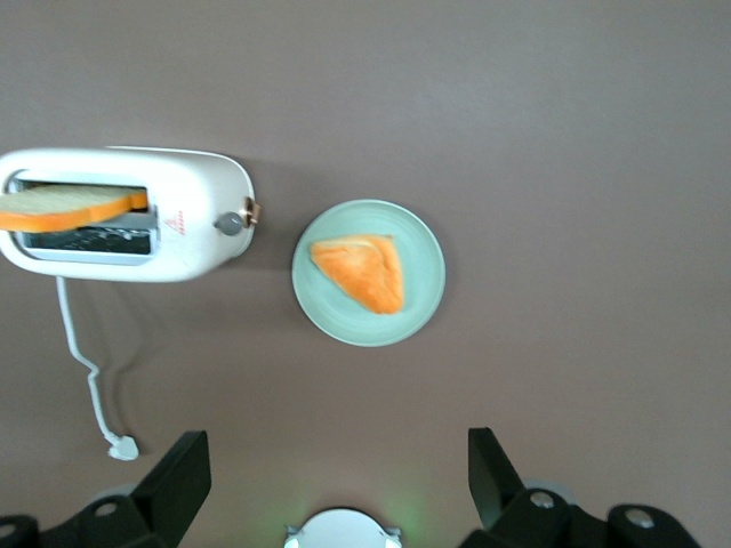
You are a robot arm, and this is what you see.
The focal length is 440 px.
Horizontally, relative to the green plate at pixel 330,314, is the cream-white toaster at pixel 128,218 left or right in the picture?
Left

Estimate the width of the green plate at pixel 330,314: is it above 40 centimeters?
No

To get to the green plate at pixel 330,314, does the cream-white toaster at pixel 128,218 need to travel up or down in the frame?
Down

